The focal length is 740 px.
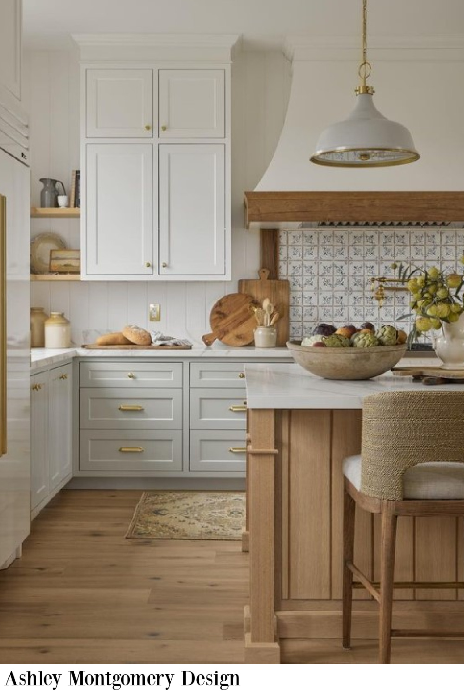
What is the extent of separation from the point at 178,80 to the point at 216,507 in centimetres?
259

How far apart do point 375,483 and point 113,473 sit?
8.94ft

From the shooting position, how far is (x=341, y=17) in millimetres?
4270

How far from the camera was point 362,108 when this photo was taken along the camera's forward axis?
2.69 m

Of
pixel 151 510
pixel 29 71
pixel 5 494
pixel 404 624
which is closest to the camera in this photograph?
pixel 404 624

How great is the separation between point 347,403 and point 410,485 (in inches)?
11.7

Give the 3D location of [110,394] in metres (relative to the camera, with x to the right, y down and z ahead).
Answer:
(-0.73, 0.28, 4.45)

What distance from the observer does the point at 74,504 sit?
420 centimetres

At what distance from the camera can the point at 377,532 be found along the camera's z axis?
8.07 feet

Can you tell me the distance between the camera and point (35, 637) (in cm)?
245

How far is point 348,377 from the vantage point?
8.33 ft

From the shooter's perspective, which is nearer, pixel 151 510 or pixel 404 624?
pixel 404 624

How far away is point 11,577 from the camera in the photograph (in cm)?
301

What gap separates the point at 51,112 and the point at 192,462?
2.51 meters

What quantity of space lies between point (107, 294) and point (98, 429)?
1019 millimetres

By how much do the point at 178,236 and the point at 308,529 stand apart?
2.62 m

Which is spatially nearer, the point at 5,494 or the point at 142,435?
the point at 5,494

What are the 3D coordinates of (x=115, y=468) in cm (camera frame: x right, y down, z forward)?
(-70, 73, 446)

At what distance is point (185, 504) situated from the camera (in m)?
4.15

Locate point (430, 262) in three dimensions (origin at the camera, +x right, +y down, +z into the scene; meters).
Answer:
(1.32, -0.57, 4.95)

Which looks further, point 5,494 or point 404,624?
point 5,494

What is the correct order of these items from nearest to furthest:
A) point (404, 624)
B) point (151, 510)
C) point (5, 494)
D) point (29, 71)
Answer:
point (404, 624) < point (5, 494) < point (151, 510) < point (29, 71)

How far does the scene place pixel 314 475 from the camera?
2441 millimetres
